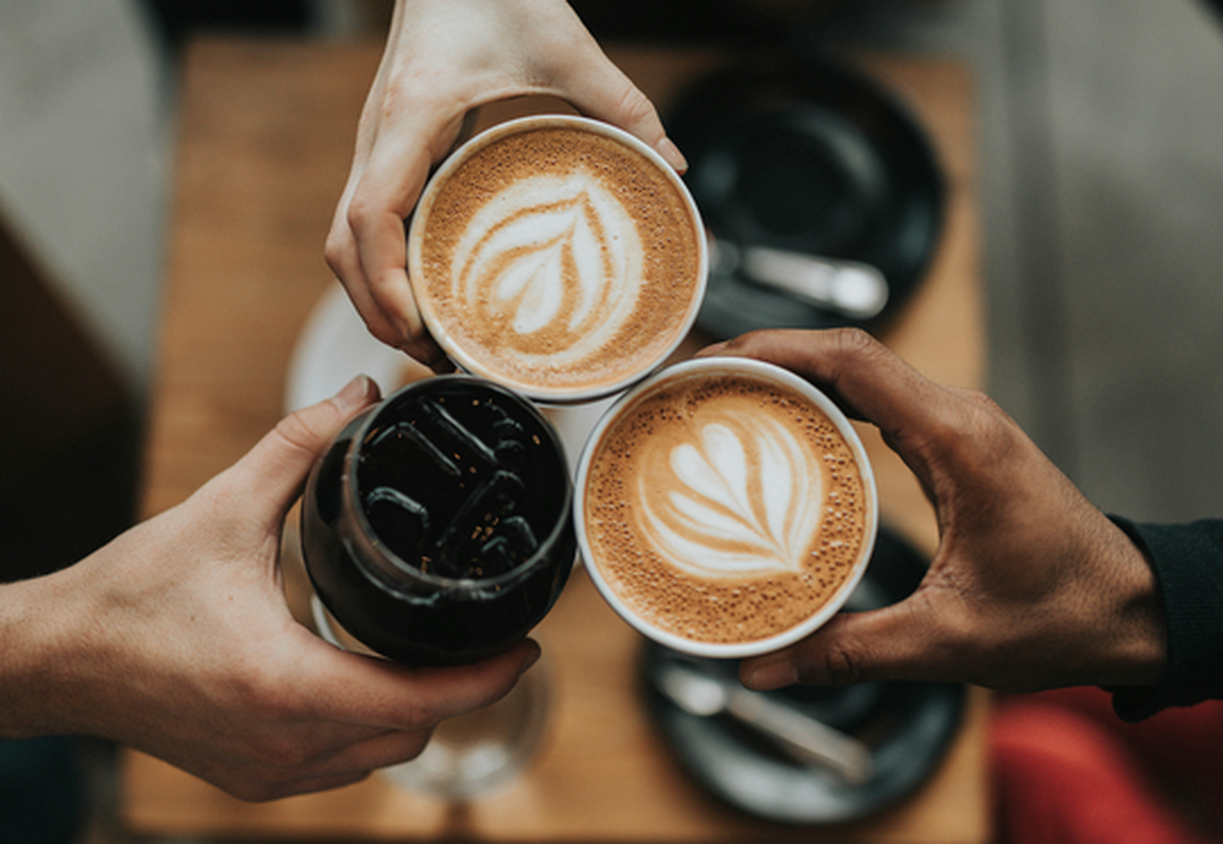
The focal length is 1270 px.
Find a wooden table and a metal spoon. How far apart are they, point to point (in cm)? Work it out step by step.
Wooden table: at (238, 399), depth ≈ 58.1 cm
Metal spoon: at (766, 720), depth ≈ 57.6 cm
Gap across the image ≈ 28.1 cm
Depth gap = 58.1 − 57.6 = 0.5 cm
Straight-line distance = √(gap across the image² + depth gap²) = √(28.1² + 0.5²) = 28.1 cm
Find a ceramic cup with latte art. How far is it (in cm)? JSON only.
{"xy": [725, 507], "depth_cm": 42.9}
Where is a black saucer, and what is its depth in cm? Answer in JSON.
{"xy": [850, 709], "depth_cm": 57.9}
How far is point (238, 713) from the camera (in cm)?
40.5
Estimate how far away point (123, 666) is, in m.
0.413
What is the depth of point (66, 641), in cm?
41.7
